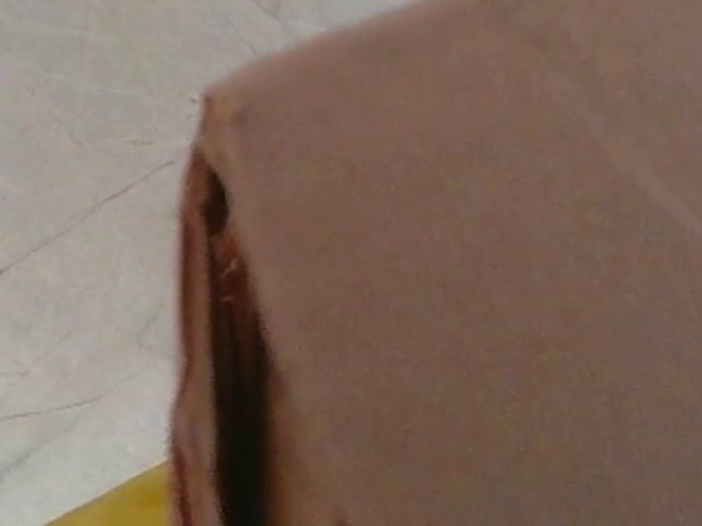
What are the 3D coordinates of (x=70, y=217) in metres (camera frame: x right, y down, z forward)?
(-0.066, -0.011, 0.201)

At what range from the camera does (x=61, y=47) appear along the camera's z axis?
0.18m

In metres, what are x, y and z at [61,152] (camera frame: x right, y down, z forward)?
(-0.066, -0.025, 0.193)

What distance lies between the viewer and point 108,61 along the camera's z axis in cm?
19.2

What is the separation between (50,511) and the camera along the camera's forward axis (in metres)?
0.23

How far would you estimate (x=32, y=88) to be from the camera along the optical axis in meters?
0.18

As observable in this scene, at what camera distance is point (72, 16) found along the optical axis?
7.13 inches

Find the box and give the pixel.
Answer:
(582, 353)

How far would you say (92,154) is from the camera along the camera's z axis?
0.652 feet

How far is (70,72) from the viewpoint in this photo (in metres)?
0.19

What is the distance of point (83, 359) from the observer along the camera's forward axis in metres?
0.22

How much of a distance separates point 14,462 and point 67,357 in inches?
1.19
